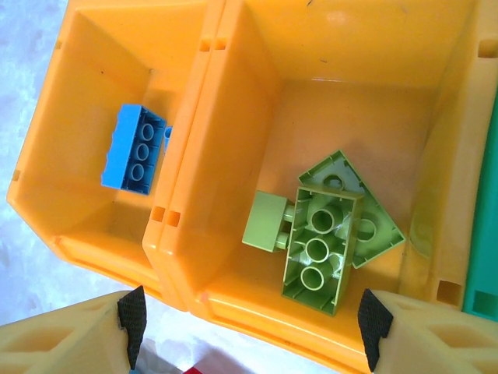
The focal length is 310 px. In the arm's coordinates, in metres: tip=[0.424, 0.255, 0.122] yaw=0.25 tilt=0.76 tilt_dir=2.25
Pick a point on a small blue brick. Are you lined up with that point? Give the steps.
Small blue brick: pixel (137, 136)
Where the gripper would land if lowered straight down: (304, 285)
Gap right in the picture: about -0.122 m
Gap up in the picture: about 0.105 m
Picture right, in the arm's axes = (cos(yaw), sin(yaw)) = (cos(0.25), sin(0.25)) = (0.969, 0.247)
Picture up, in the arm's axes = (-sin(yaw), cos(yaw)) = (-0.247, 0.969)
Move = gap right * picture right + gap up * picture up = -0.122 * (0.969, 0.247) + 0.105 * (-0.247, 0.969) = (-0.144, 0.072) m
New position = tip + move = (0.424, 0.255) + (-0.144, 0.072) = (0.280, 0.327) m
Distance to move = sqrt((-0.144)^2 + 0.072^2) = 0.161 m
Lined up (within 0.02 m)? 0.161 >= 0.02, so no
